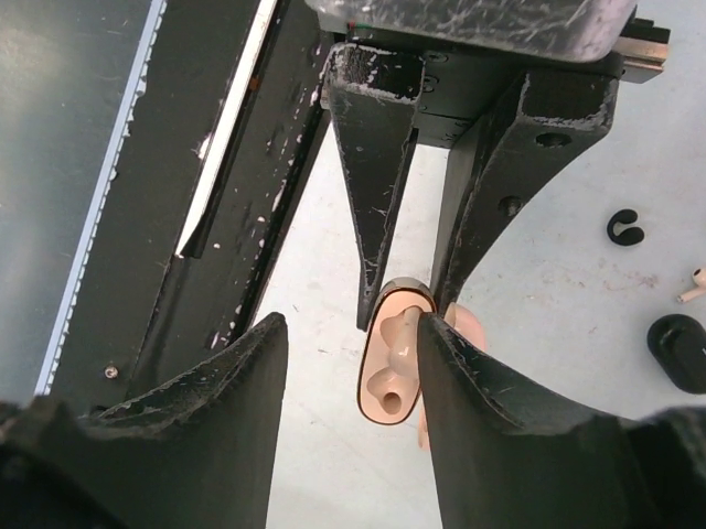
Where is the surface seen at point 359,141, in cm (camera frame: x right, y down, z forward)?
(0.2, -3.2, 12.5)

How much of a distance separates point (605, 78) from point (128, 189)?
32.7cm

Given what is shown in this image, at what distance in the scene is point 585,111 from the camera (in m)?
0.101

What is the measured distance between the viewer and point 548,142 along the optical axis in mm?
112

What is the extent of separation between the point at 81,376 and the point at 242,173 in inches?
7.95

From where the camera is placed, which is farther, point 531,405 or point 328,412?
point 328,412

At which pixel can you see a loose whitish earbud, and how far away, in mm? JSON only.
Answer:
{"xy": [699, 283], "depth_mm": 351}

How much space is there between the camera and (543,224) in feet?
1.147

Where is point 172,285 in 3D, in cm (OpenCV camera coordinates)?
(-13.6, 1.6, 35.6)

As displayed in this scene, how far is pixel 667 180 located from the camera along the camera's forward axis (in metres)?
0.344

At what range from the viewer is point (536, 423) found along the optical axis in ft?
0.215

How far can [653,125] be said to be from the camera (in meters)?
0.338

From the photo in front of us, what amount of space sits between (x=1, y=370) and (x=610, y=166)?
48.8 centimetres

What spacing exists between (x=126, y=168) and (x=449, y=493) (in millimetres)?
327

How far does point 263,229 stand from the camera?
351mm

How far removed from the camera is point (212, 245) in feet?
1.155

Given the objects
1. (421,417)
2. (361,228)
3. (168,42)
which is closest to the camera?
(361,228)

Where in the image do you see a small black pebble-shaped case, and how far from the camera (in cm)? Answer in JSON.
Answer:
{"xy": [686, 353], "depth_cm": 34.1}

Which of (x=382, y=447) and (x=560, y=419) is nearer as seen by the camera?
(x=560, y=419)
